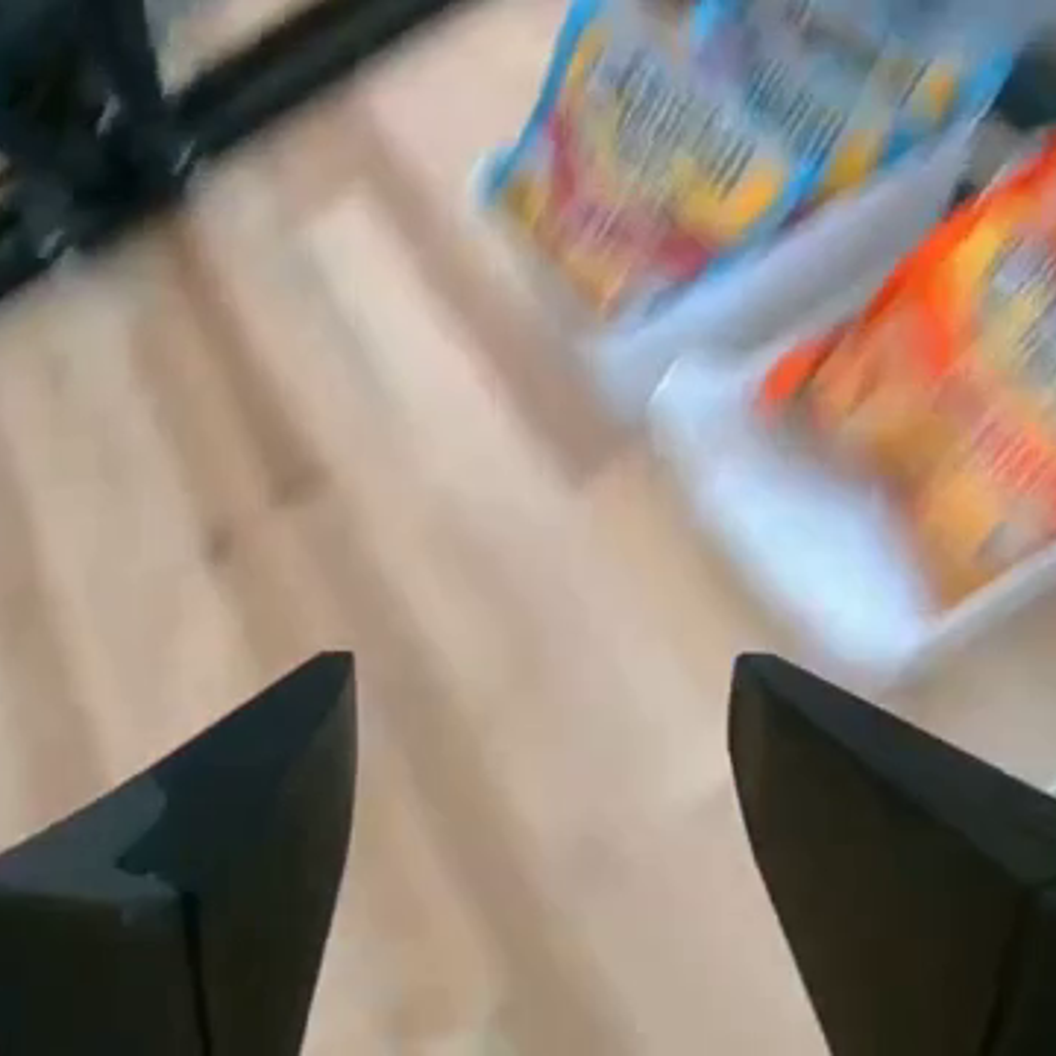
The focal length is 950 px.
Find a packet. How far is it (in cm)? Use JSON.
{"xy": [646, 180], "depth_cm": 39.4}
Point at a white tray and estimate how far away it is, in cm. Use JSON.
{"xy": [796, 517], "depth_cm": 41.4}
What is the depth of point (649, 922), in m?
0.364
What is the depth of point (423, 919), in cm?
38.9
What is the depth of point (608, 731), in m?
0.402
